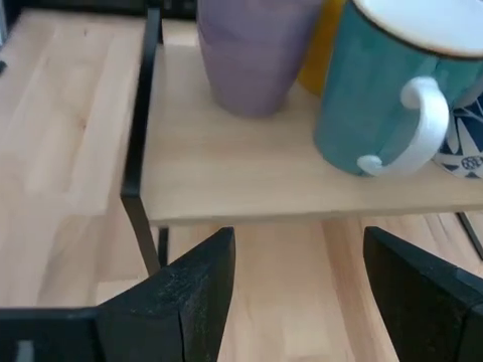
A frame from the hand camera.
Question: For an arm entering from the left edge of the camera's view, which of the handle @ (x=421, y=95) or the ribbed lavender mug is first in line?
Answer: The ribbed lavender mug

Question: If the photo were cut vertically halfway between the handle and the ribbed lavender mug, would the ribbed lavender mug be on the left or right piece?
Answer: Left

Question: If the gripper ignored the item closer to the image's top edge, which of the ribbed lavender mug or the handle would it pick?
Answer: The handle

